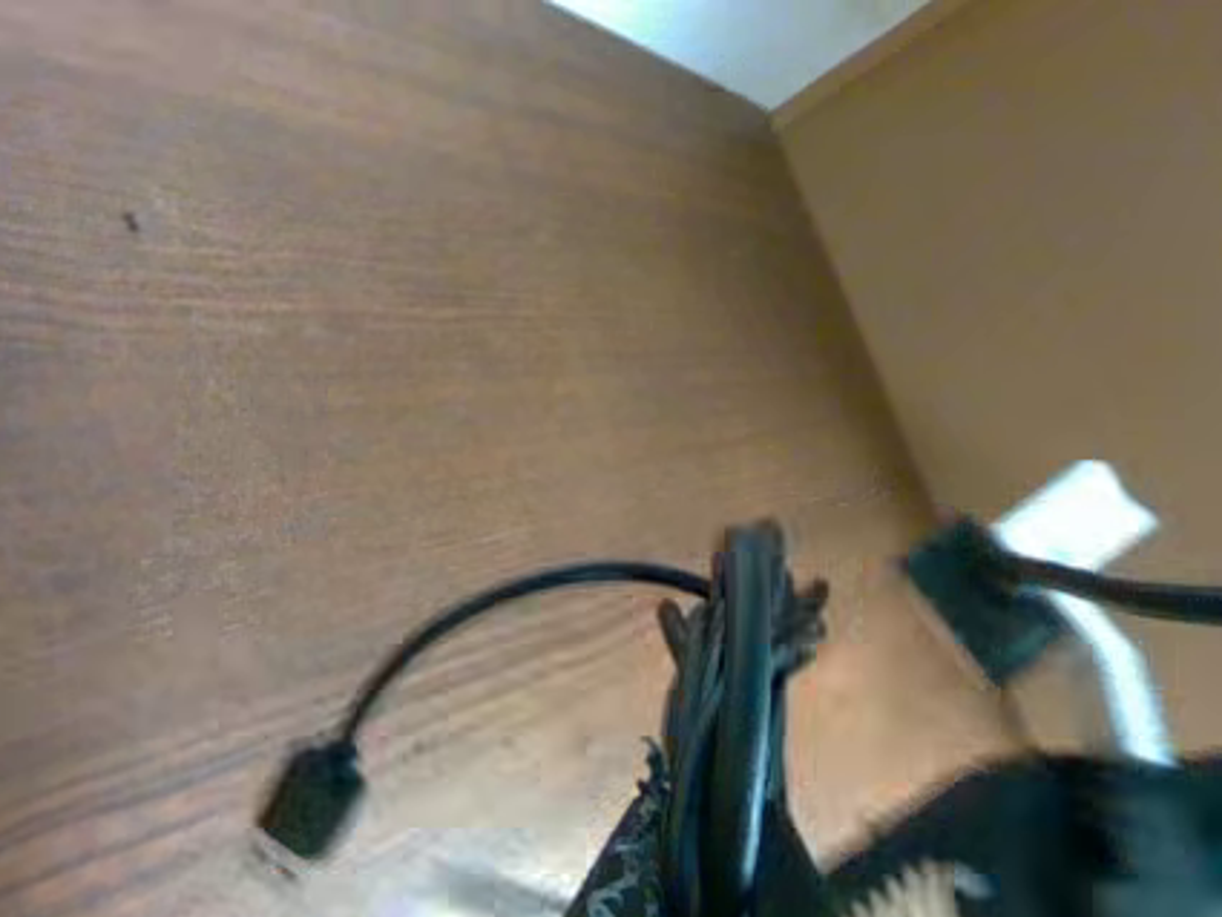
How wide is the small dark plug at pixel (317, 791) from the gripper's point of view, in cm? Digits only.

2.5

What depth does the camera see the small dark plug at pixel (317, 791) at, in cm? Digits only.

30.8

